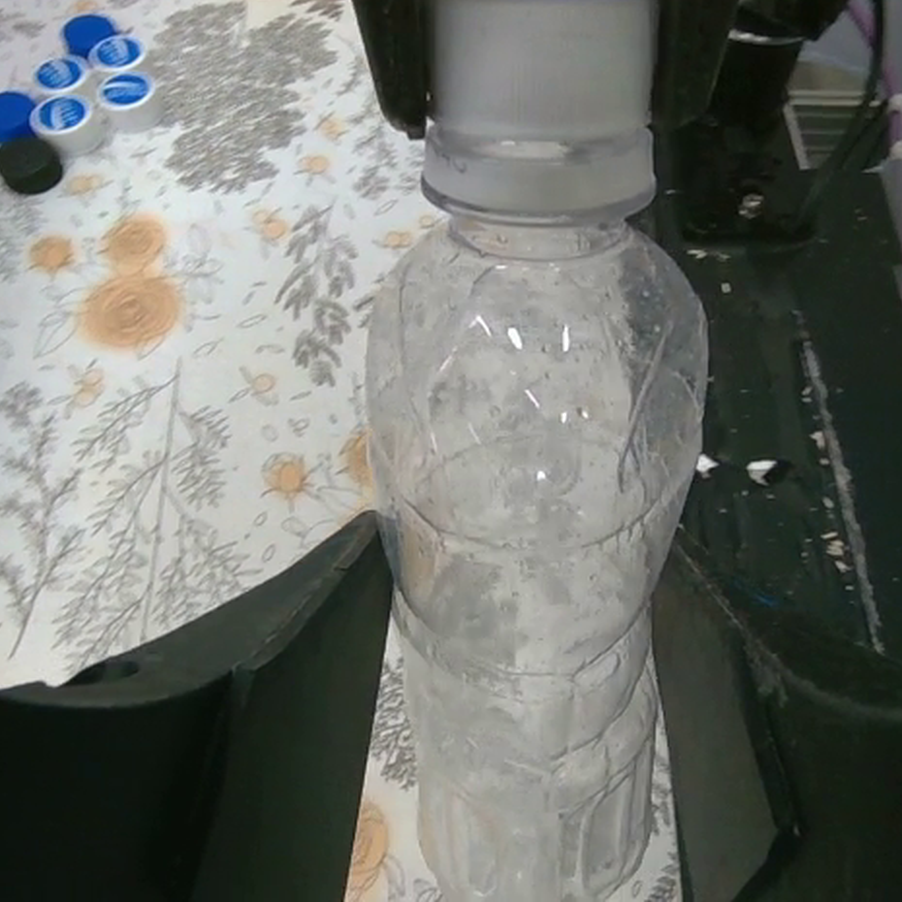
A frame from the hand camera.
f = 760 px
Which direction, left or right, aligns the end effector with the blue-topped cap located at column 6, row 111?
Answer: left
tcp to the blue-topped cap located at column 6, row 111 along the approach axis, how far
Answer: 298 millimetres
distance from camera to the bottle located at column 536, row 348?
Answer: 102 millimetres
